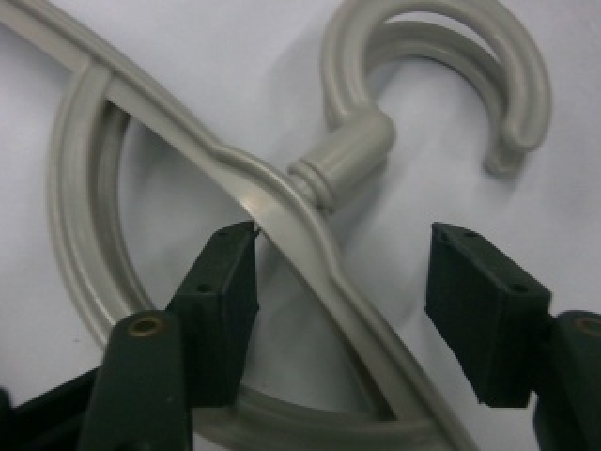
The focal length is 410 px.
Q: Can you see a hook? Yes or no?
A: yes
